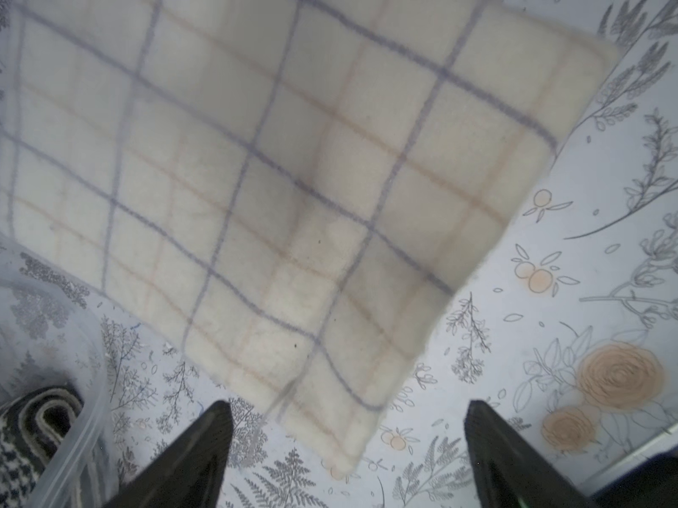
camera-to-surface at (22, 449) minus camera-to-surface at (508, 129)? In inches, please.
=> 5.5 inches
